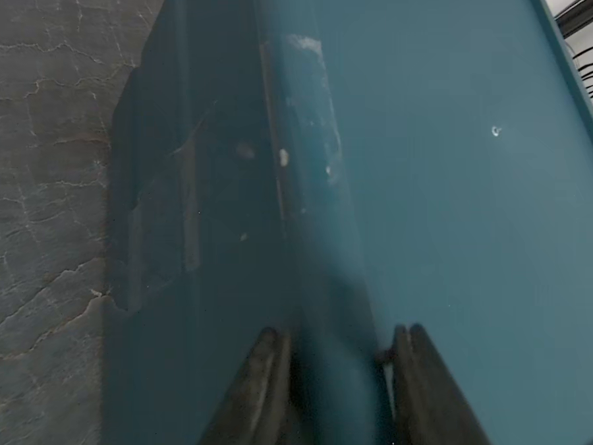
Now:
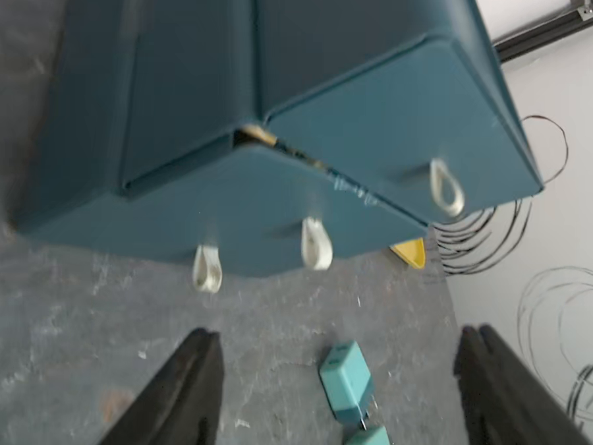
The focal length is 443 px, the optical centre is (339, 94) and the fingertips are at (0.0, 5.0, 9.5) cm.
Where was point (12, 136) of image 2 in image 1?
[84, 387]
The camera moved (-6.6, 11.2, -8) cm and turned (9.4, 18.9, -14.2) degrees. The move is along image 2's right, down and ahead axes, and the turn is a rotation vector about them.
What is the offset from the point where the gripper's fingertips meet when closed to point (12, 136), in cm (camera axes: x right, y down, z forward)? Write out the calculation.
Match in image 1: (84, 387)
Lens distortion: small
Without the rotation = (84, 387) rotated by (-9.4, -18.9, 14.2) degrees = (-370, 515)
Shift in x = -370 - 12 = -382 px
Pixels from centre = -370 - 339 = -709 px
Depth = (focal length * move right - pixels from centre * move ahead) / shift = (443 * (-6.6) - (-709) * (-8)) / (-382) = (-2923.8 - 5672) / (-382) = -8595.8 / (-382) = 22.5 cm
Right of the camera = (x - centre x) * depth / focal length = (12 - 339) * 22.5 / 443 = -16.6 cm
Down from the camera = (y - centre y) * depth / focal length = (136 - 94) * 22.5 / 443 = 2.1 cm
Offset = (right, down, depth) - fingertips = (-16.6, 2.1, 22.5) - (0.0, 5.0, 9.5) = (-16.6, -2.9, 13.0) cm
Would closing now pinch that exact spot? no
